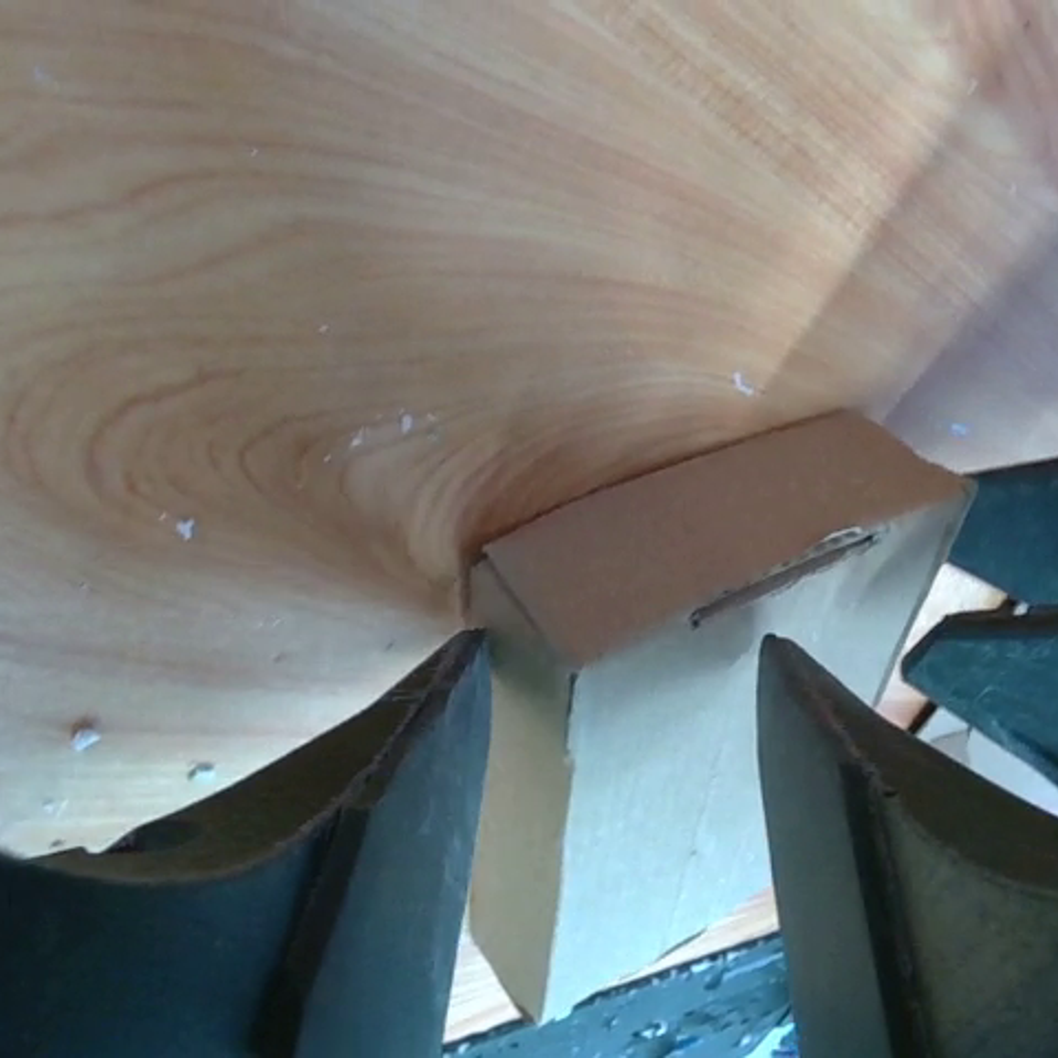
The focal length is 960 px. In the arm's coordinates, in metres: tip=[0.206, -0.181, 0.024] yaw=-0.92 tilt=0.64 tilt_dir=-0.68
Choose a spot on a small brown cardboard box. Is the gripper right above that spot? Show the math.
Small brown cardboard box: pixel (779, 538)
Spot straight below the gripper: (621, 649)
Gap right in the picture ≈ 0.028 m
Gap up in the picture ≈ 0.012 m
Picture right, in the arm's axes = (cos(yaw), sin(yaw)) = (cos(-0.92), sin(-0.92)) = (0.606, -0.796)
Picture up, in the arm's axes = (-sin(yaw), cos(yaw)) = (0.796, 0.606)
Move = gap right * picture right + gap up * picture up = 0.028 * (0.606, -0.796) + 0.012 * (0.796, 0.606) = (0.027, -0.015) m
Goal = tip + move = (0.206, -0.181) + (0.027, -0.015) = (0.233, -0.196) m
Length of the move = sqrt(0.027^2 + (-0.015)^2) = 0.031 m
Lined up (within 0.02 m)? 0.031 >= 0.02, so no
